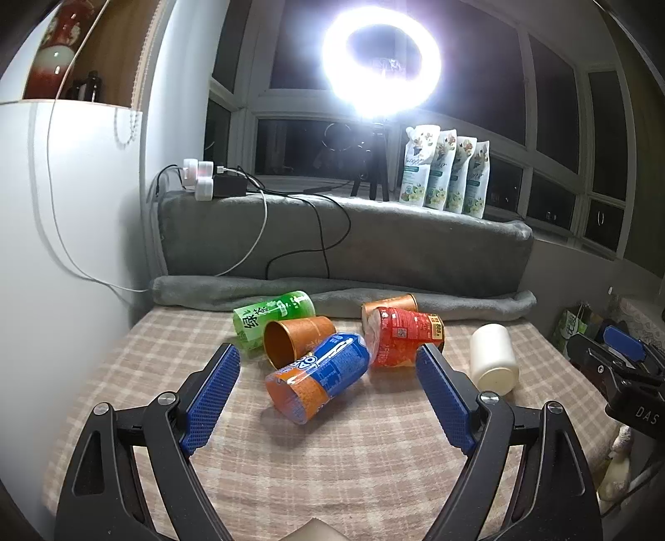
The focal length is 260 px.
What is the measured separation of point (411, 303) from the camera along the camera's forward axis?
0.391 metres

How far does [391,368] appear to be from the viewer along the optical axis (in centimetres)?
34.4

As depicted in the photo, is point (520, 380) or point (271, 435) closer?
point (271, 435)

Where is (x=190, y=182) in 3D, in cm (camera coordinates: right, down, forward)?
(-24.5, -16.9, 39.0)

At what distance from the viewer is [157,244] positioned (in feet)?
1.436

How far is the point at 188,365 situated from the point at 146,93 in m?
0.524

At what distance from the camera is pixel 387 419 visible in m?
0.259

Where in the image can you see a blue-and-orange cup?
(320,382)

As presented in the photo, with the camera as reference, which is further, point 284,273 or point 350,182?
point 350,182

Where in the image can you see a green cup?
(270, 315)

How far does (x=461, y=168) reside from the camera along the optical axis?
570mm

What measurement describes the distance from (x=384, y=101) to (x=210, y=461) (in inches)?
25.74

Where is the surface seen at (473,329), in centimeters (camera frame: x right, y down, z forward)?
(28.8, 10.4, 44.0)

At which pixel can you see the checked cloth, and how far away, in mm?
(353,457), 210 mm

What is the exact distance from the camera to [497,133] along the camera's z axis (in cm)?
104.0

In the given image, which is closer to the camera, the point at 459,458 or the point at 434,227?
the point at 459,458

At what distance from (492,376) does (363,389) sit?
0.172 m

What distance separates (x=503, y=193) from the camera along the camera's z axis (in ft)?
3.928

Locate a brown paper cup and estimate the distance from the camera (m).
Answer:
(297,343), 0.296 m

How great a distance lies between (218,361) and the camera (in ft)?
0.311

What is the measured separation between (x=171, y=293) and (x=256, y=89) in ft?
3.367
